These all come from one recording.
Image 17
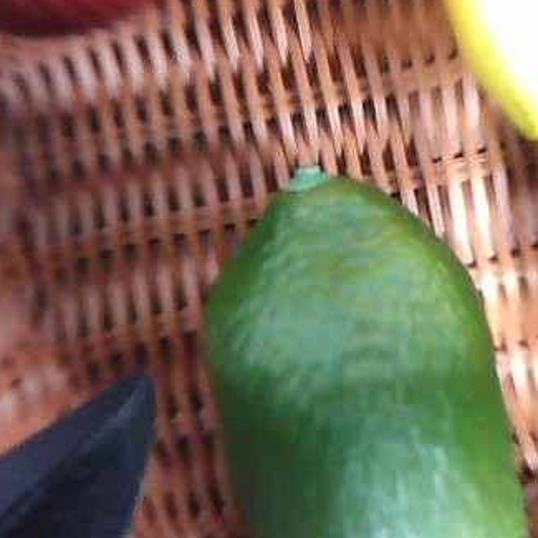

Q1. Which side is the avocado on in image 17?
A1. Right.

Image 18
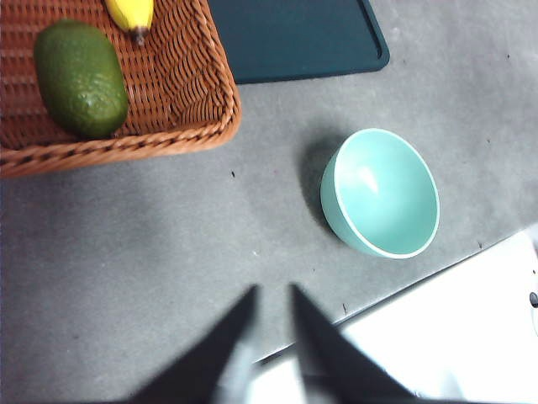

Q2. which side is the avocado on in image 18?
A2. Left.

